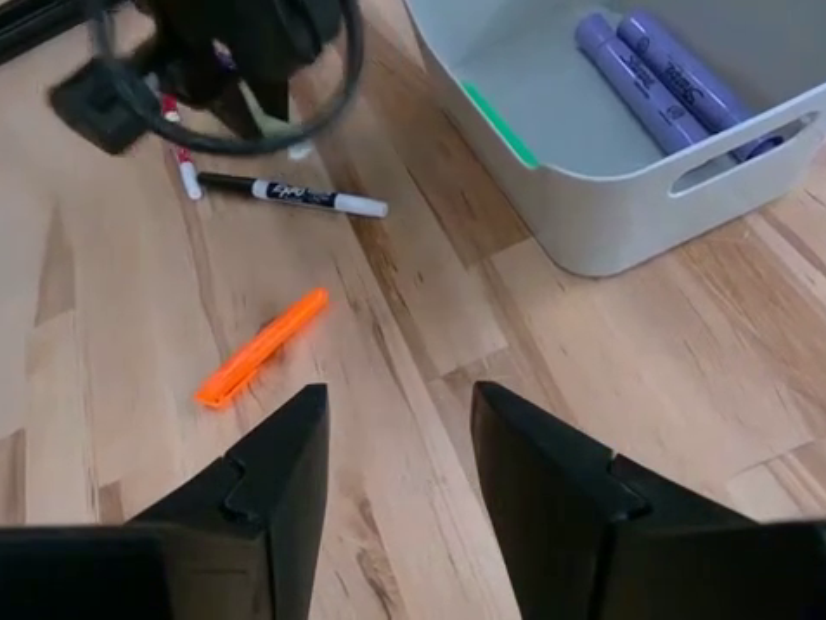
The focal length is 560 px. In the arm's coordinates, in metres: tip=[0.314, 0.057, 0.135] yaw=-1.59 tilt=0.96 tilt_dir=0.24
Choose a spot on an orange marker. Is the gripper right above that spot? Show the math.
Orange marker: pixel (241, 368)
Where the gripper would land: (501, 533)
Gap right in the picture ≈ -0.120 m
Gap up in the picture ≈ 0.085 m
Picture right, in the arm's axes = (cos(yaw), sin(yaw)) = (cos(-1.59), sin(-1.59)) = (-0.019, -1.000)
Picture up, in the arm's axes = (-sin(yaw), cos(yaw)) = (1.000, -0.019)
Move = gap right × picture right + gap up × picture up = -0.120 × (-0.019, -1.000) + 0.085 × (1.000, -0.019) = (0.087, 0.118) m
Target = tip + move = (0.314, 0.057) + (0.087, 0.118) = (0.401, 0.175) m
Distance to move = √(0.087² + 0.118²) = 0.147 m
Lined up (within 0.02 m)? 0.147 ≥ 0.02, so no
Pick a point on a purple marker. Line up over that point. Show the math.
Purple marker: pixel (672, 125)
Where the gripper would land: (501, 533)
Gap right in the picture ≈ 0.109 m
Gap up in the picture ≈ 0.181 m
Picture right, in the arm's axes = (cos(yaw), sin(yaw)) = (cos(-1.59), sin(-1.59)) = (-0.019, -1.000)
Picture up, in the arm's axes = (-sin(yaw), cos(yaw)) = (1.000, -0.019)
Move = gap right × picture right + gap up × picture up = 0.109 × (-0.019, -1.000) + 0.181 × (1.000, -0.019) = (0.179, -0.112) m
Target = tip + move = (0.314, 0.057) + (0.179, -0.112) = (0.493, -0.055) m
Distance to move = √(0.179² + (-0.112)²) = 0.211 m
Lined up before the move (within 0.02 m)? 0.211 ≥ 0.02, so no
